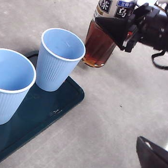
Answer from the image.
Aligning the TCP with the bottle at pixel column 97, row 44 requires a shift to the right.
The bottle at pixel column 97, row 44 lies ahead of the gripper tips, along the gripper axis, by 37.7 cm.
